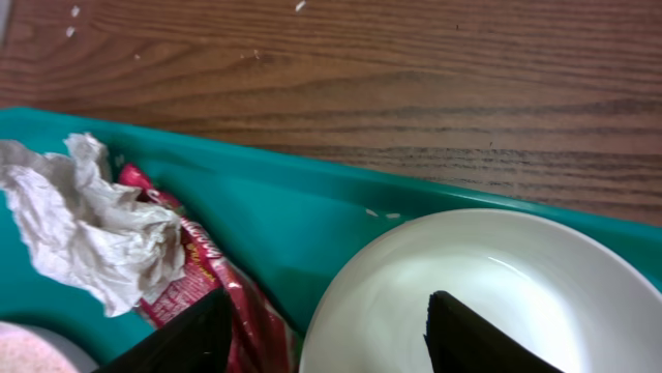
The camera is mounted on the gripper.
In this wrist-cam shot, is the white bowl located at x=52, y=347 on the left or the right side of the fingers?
Left
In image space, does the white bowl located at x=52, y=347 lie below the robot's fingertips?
Yes
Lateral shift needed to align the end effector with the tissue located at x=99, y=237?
99 mm to the left
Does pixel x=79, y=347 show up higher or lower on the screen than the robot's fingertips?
Lower
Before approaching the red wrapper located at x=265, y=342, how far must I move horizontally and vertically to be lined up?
27 mm to the left / 52 mm down
